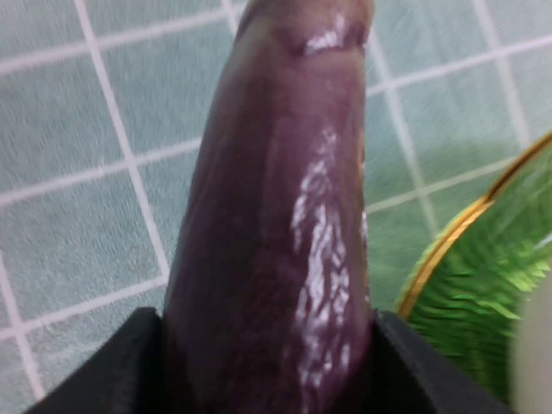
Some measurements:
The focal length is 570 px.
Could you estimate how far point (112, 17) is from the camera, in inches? 7.1 inches
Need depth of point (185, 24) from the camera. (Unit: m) 0.185 meters
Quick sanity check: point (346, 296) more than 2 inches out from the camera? yes
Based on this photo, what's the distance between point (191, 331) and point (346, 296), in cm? 2.6 centimeters
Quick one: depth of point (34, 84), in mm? 171 millimeters
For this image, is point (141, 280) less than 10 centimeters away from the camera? no
